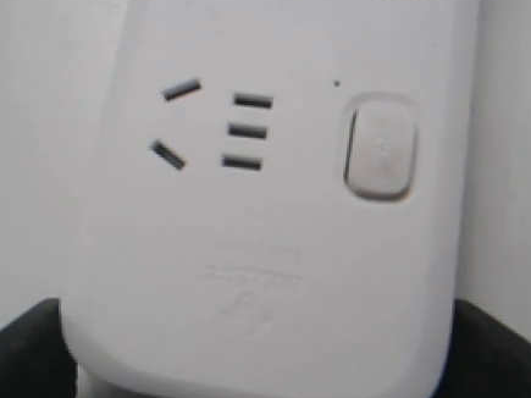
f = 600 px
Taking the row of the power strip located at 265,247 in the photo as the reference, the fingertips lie below it.
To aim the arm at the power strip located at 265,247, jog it 0.1 cm to the right and 3.0 cm up.
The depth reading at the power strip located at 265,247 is 10.2 cm.
